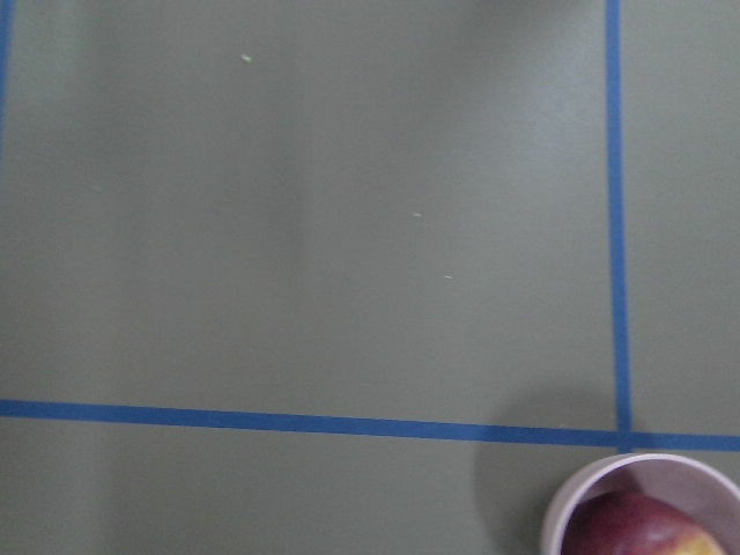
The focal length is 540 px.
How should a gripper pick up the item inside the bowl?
Gently from above, without squeezing hard.
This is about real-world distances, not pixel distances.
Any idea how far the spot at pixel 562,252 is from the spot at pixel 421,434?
0.137 m
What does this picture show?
A grey surface marked with blue lines, with a pale round container holding a dark red, fruit-like object partly visible in the bottom right corner.
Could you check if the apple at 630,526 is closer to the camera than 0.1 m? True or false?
false
